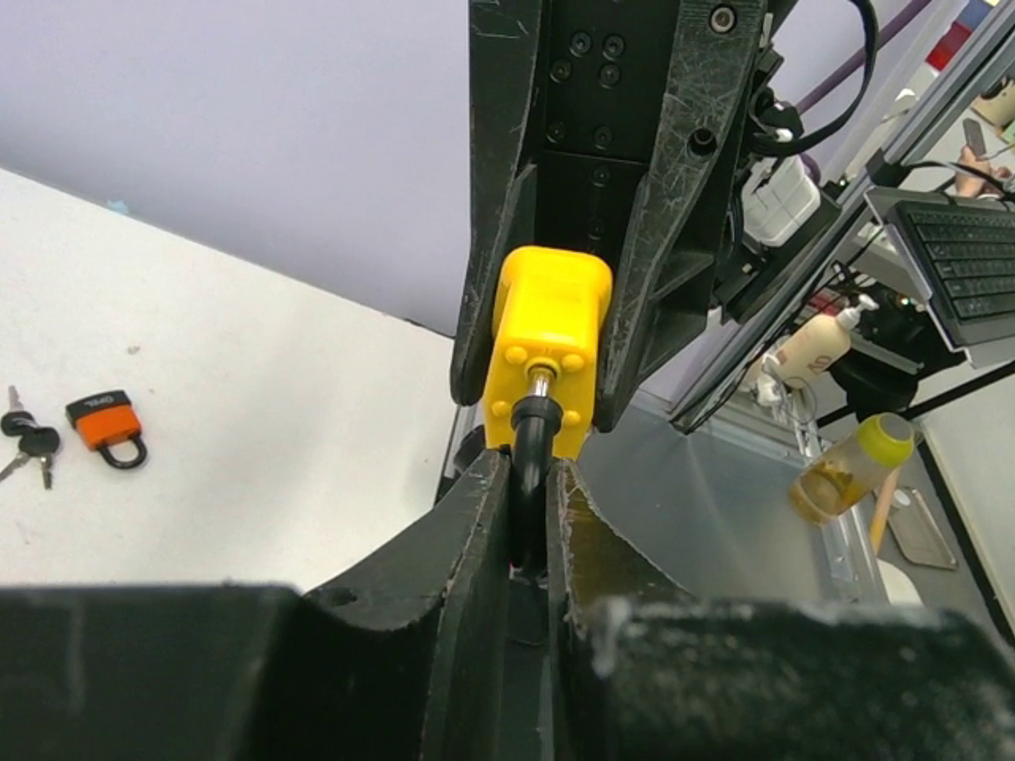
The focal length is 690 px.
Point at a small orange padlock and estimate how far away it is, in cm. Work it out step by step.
Location: (100, 416)
Endpoints: (92, 395), (126, 468)
Span in pixels = √((126 - 92)² + (468 - 395)²) = 81 px
Physical span ≈ 6.9 cm
Depth = focal length × physical span / span in pixels = 690 × 6.9 / 81 = 58.8 cm
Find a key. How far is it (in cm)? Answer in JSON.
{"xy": [16, 420], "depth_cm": 55.4}
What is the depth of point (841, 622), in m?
0.033
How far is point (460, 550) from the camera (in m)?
0.090
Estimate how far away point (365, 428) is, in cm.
70.4
